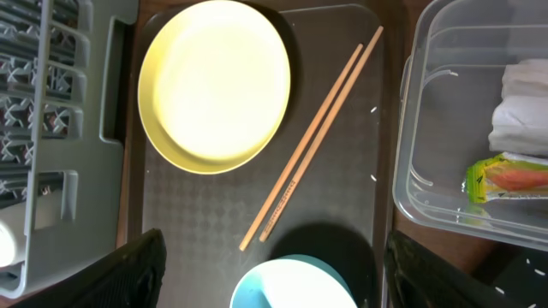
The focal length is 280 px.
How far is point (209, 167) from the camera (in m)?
0.309
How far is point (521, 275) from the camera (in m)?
0.223
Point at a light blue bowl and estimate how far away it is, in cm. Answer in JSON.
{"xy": [265, 289], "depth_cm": 28.5}
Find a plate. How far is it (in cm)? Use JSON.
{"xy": [216, 76], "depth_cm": 31.4}
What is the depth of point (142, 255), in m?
0.079
